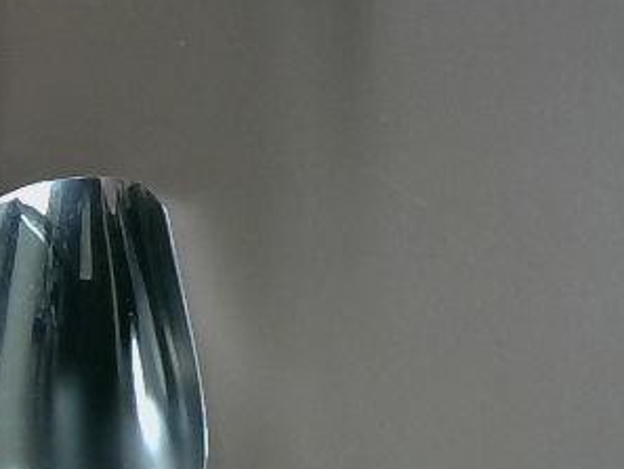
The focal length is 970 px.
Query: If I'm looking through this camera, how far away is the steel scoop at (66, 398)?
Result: About 0.340m from the camera.
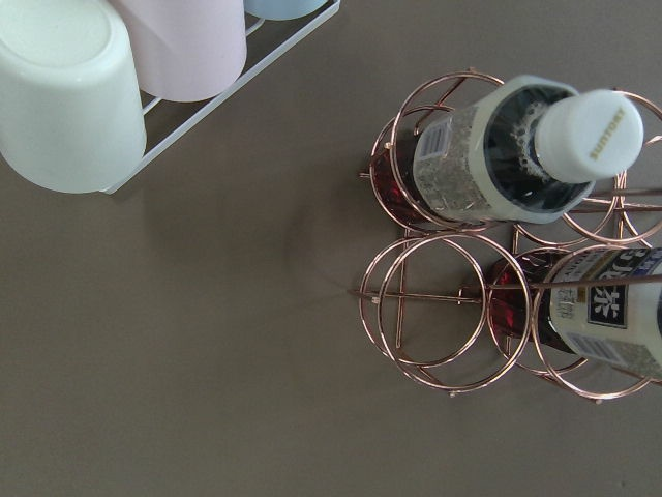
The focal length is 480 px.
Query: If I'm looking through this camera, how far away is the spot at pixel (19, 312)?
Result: About 0.343m from the camera.
